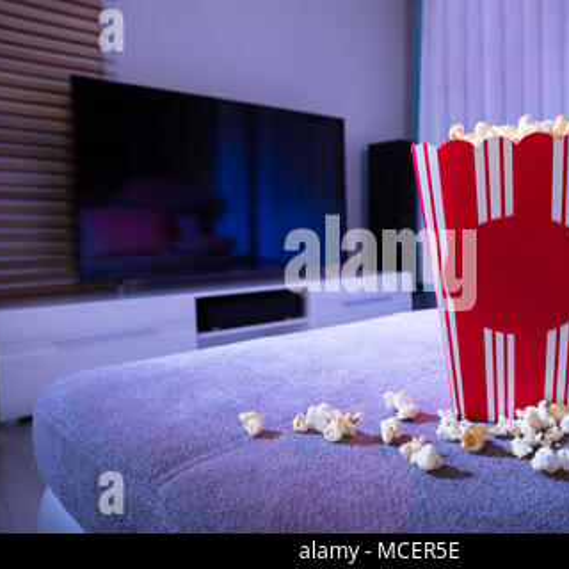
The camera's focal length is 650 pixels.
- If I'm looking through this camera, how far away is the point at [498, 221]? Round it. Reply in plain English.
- 83 cm from the camera.
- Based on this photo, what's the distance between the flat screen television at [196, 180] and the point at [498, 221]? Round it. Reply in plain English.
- Somewhere around 202 cm.
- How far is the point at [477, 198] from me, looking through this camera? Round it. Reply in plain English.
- Looks like 83 cm.
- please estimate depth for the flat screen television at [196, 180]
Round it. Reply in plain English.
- 261 cm, roughly.
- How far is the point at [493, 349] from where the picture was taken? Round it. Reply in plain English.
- That's 85 cm.
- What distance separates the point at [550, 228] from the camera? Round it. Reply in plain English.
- About 83 cm from the camera.
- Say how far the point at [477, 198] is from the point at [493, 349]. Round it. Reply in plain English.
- That's roughly 20 cm.
